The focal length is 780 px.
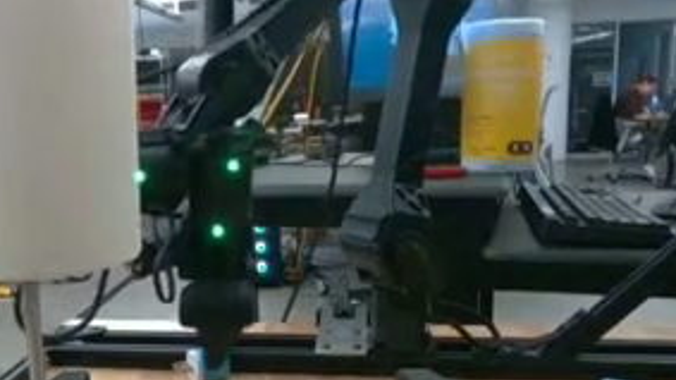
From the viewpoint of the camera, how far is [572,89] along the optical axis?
495.7cm

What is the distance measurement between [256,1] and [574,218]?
1.840ft

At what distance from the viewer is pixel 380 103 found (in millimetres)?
1084

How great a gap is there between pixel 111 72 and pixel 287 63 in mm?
258

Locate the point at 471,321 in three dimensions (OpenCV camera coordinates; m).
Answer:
(0.136, 0.140, 0.852)

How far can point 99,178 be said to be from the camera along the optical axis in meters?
0.455

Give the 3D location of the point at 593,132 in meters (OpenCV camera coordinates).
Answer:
(1.447, -0.315, 4.960)

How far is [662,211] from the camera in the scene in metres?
1.170

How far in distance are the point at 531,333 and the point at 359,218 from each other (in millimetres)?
217

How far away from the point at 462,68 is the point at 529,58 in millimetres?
87

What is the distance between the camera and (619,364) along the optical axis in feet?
2.436

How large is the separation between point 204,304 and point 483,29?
687mm

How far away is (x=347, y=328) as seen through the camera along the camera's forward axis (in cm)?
81.1

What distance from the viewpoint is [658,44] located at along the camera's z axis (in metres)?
4.888

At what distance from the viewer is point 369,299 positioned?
789mm

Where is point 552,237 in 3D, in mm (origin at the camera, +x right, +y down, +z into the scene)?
(263, 64, 1049)

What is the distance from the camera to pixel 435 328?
2.677 feet
